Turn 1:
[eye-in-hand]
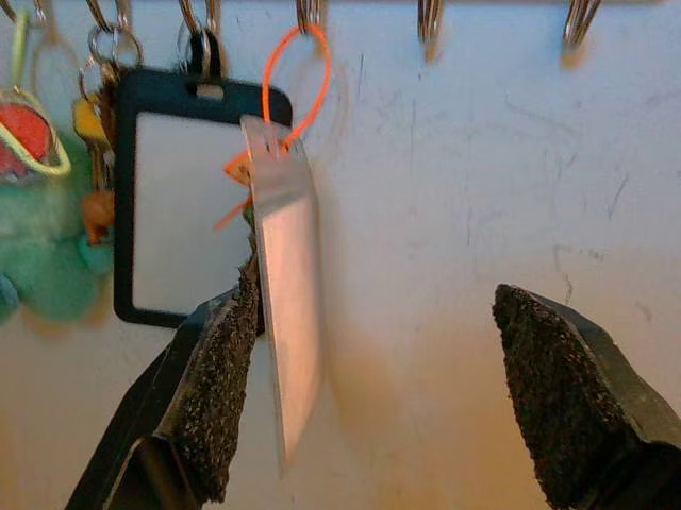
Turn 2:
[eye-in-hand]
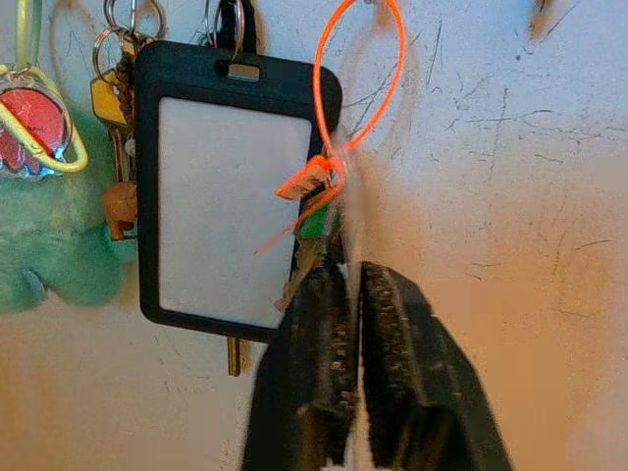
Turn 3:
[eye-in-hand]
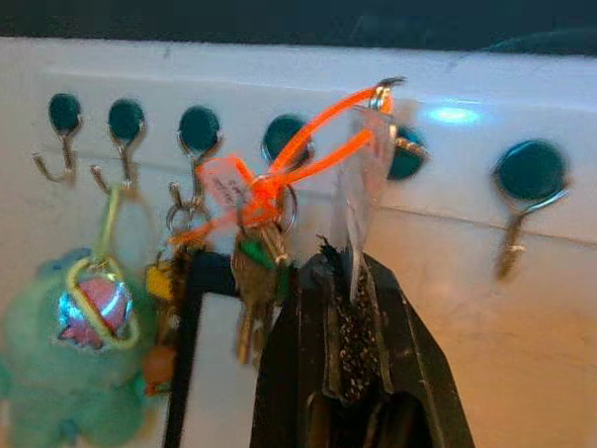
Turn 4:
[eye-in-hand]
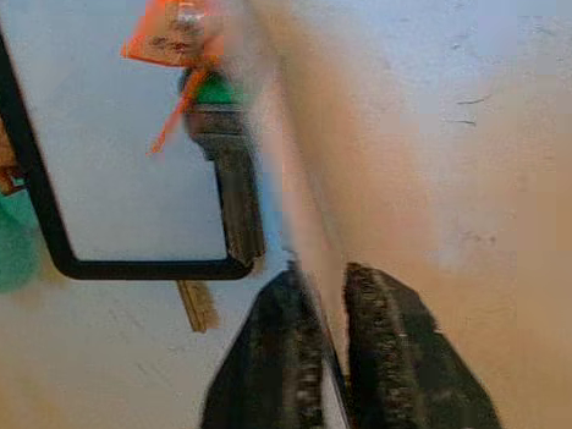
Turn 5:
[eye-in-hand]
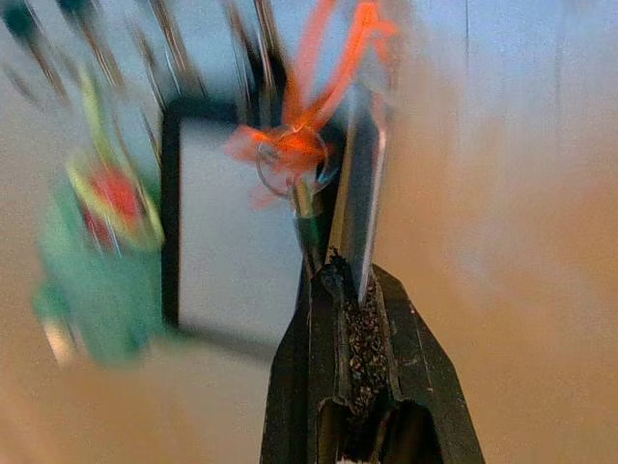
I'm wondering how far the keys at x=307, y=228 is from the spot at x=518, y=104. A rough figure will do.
6 cm.
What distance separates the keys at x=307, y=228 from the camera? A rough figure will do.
10 cm.
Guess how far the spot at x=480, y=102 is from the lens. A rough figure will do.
10 cm.
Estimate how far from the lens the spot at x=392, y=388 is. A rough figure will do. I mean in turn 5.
7 cm.
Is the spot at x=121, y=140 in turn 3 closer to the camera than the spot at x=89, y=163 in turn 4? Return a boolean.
False
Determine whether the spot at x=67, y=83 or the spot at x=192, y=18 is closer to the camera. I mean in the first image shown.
The spot at x=192, y=18.
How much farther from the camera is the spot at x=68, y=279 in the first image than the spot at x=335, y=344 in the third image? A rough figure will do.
10 cm.
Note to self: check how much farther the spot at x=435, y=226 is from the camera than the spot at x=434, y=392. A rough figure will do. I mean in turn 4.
5 cm.
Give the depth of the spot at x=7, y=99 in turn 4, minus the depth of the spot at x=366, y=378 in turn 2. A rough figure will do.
5 cm.
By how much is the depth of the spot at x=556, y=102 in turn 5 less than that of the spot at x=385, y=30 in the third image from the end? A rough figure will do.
4 cm.
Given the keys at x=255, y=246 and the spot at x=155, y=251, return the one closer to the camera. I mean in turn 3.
The keys at x=255, y=246.
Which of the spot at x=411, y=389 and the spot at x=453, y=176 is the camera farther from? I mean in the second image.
The spot at x=453, y=176.
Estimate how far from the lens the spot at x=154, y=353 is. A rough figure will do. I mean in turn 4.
20 cm.
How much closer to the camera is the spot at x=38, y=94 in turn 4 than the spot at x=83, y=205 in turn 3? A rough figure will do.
7 cm.
